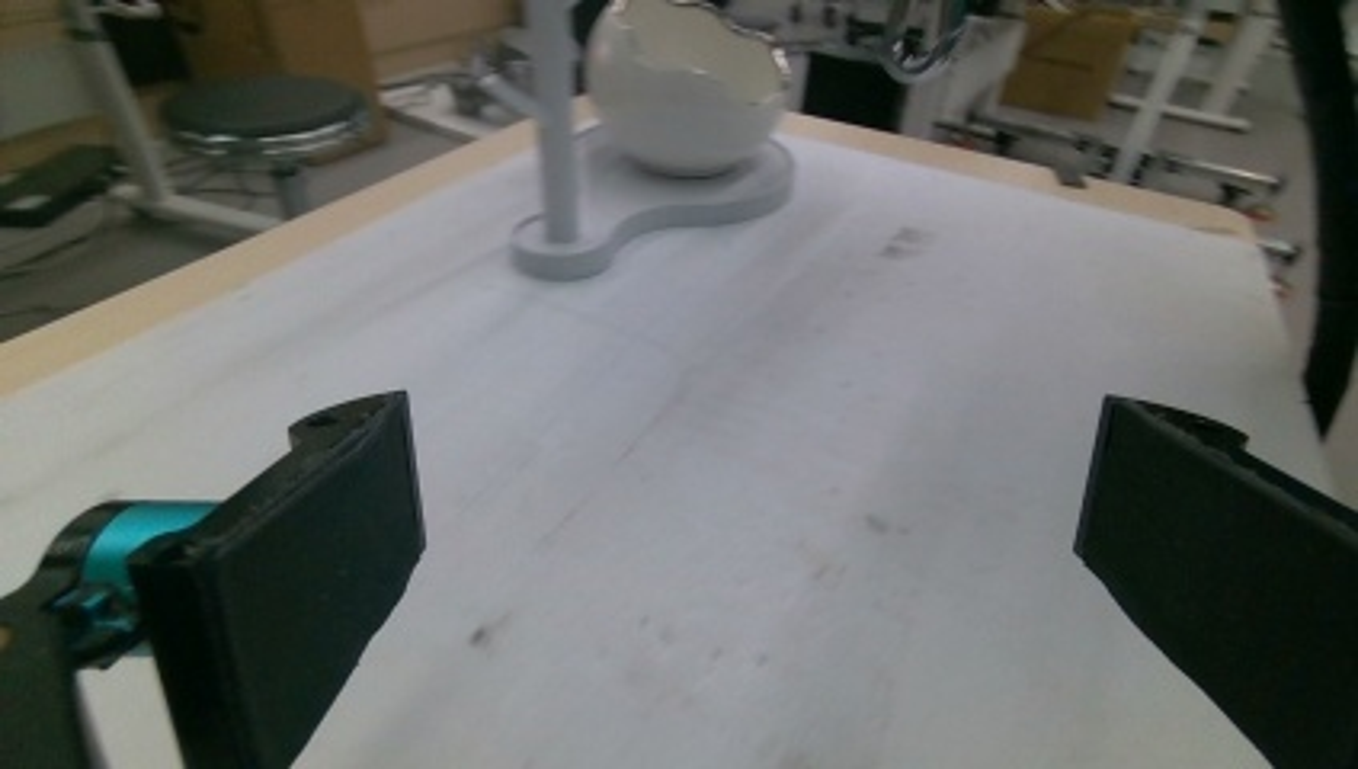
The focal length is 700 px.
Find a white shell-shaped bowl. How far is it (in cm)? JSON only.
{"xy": [687, 75], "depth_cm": 40.3}
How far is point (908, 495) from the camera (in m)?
0.272
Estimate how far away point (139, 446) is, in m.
0.267
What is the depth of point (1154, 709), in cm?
20.6
